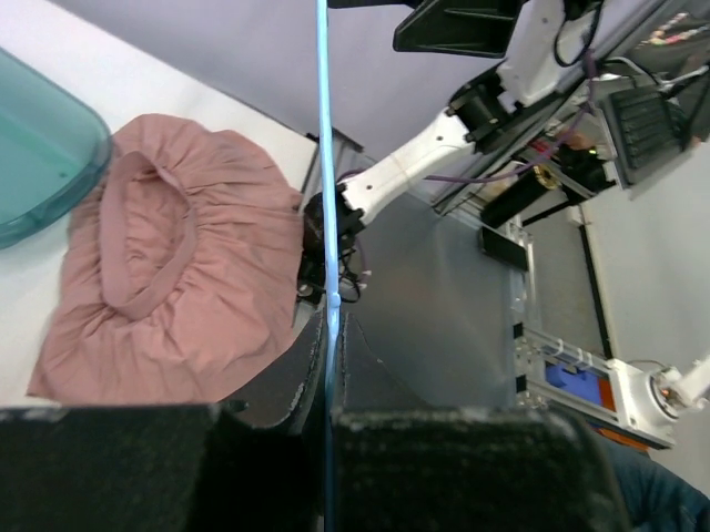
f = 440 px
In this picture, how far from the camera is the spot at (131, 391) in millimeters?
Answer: 472 mm
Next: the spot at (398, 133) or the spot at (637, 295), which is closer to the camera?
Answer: the spot at (398, 133)
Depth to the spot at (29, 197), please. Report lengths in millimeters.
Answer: 569 mm
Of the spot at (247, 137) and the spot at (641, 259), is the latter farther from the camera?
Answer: yes
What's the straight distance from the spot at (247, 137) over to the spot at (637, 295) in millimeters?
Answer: 2390 mm
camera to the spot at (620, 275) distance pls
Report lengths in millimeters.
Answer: 2517 mm
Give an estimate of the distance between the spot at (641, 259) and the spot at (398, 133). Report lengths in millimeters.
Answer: 2172 mm
